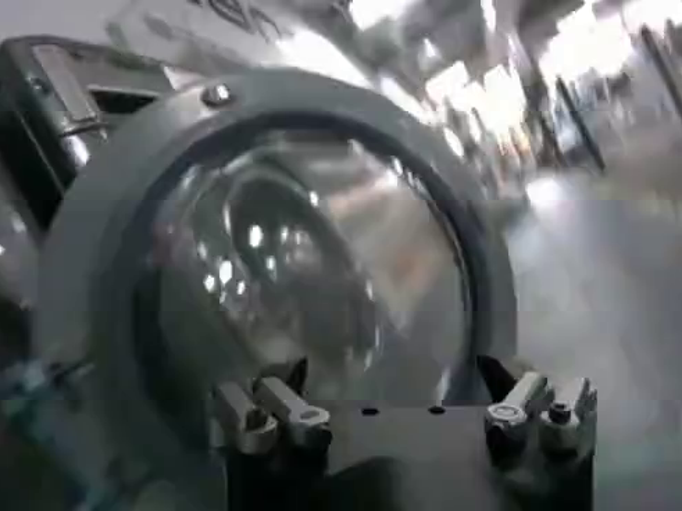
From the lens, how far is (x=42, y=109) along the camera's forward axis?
0.55m

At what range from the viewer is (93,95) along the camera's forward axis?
586 mm

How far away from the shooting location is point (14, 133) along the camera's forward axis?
0.56 meters

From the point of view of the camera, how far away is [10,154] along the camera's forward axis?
55.7 centimetres

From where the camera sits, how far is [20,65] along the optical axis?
0.56m
